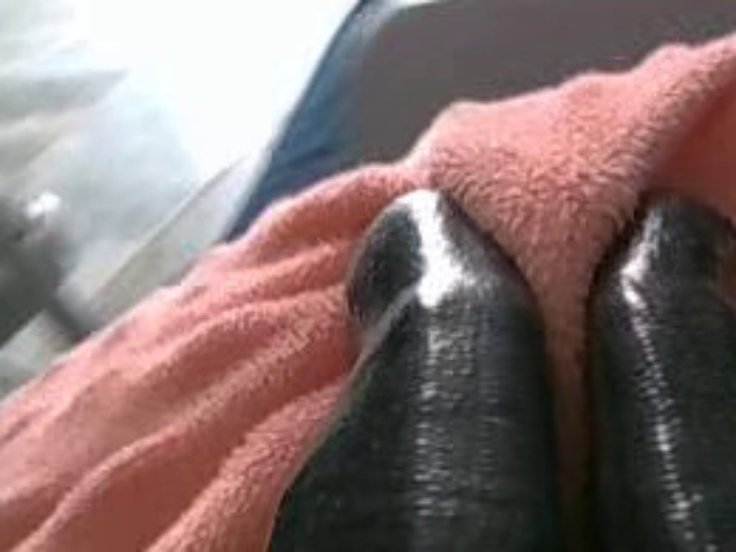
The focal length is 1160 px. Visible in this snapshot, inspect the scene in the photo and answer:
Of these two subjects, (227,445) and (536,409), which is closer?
(536,409)

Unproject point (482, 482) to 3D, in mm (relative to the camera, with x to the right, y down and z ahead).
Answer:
(6, 11, 63)

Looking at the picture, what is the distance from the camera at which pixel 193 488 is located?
11.1cm

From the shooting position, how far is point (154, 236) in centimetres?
126.8

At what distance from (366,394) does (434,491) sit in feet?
0.041

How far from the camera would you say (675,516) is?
60 millimetres

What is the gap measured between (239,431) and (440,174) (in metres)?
0.031

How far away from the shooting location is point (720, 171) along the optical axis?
0.361 feet

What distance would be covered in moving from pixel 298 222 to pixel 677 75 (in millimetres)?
47

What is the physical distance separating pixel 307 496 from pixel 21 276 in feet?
1.981

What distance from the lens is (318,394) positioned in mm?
108

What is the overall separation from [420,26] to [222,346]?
22.8cm

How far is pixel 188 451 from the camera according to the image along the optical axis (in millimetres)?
114

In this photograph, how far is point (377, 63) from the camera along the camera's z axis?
0.335 meters

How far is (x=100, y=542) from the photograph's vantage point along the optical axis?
0.112 meters

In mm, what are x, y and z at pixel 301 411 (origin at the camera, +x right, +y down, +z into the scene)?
(-6, 12, 107)

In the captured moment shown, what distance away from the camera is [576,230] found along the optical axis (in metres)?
0.090

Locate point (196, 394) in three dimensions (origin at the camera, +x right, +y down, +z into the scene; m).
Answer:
(-0.017, 0.012, 0.121)

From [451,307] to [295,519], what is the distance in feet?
0.058
